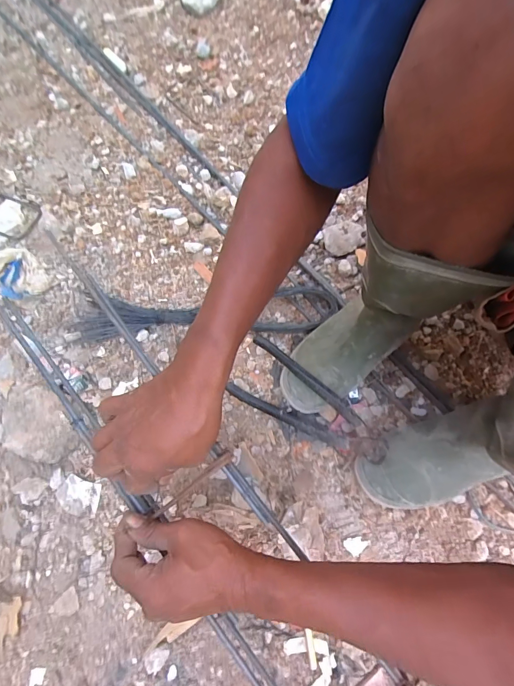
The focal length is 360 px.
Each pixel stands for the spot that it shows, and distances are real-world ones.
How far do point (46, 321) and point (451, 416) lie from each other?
2.079 feet

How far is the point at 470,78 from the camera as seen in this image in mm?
140

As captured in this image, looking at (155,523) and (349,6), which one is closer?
(349,6)

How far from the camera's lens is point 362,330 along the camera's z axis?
19.36 inches

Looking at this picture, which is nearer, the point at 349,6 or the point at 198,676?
the point at 349,6

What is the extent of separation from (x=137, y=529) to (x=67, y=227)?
529 millimetres

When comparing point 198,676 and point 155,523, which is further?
point 198,676

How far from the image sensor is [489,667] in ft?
0.726

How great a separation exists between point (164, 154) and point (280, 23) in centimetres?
39.3

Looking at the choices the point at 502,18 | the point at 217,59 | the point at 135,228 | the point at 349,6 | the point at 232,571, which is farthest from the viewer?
the point at 217,59

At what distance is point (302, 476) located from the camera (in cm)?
51.9

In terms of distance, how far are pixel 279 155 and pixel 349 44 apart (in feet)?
0.328

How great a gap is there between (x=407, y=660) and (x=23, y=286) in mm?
659

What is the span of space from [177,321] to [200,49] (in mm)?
601

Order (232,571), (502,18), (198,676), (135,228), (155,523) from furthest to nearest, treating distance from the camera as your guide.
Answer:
(135,228) > (198,676) > (155,523) > (232,571) > (502,18)

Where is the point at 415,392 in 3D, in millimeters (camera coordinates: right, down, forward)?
(248, 78, 556)

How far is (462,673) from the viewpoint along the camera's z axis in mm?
228

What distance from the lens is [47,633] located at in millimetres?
465

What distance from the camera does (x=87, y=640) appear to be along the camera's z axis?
461mm

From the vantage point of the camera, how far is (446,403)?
54.6 centimetres

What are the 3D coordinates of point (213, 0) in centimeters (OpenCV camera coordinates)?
(-9.3, -73.4, 77.7)

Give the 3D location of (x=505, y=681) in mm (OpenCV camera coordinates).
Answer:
(152, 207, 216)

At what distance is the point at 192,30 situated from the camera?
781 mm
